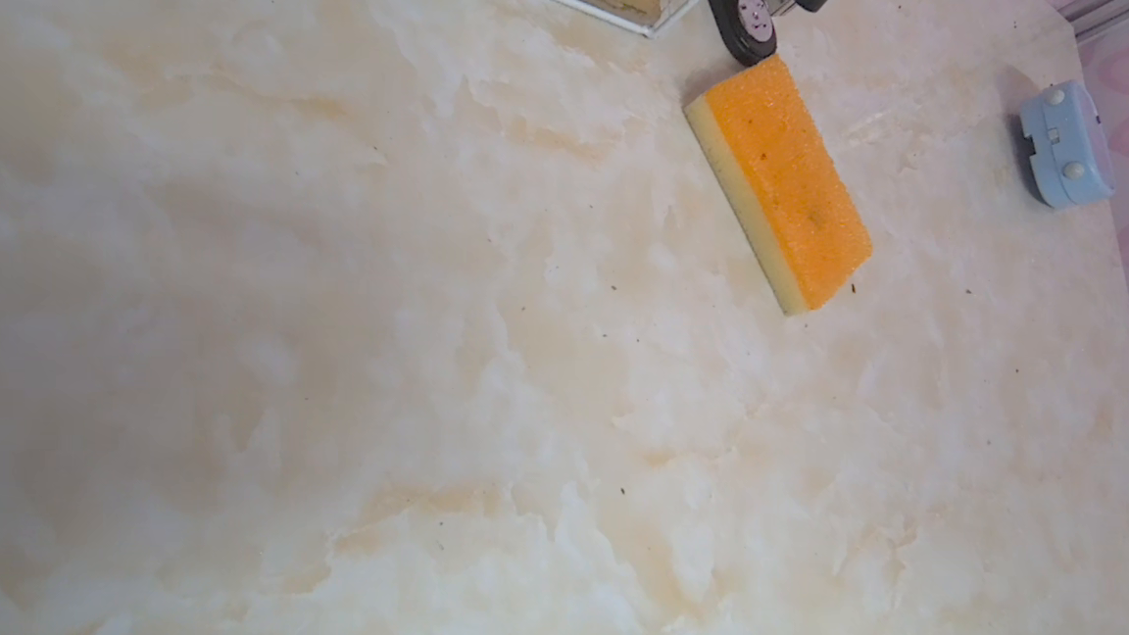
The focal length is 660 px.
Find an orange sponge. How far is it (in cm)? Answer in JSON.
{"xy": [756, 131], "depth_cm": 33.0}
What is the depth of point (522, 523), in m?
0.238
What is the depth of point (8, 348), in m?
0.170
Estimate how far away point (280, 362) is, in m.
0.205
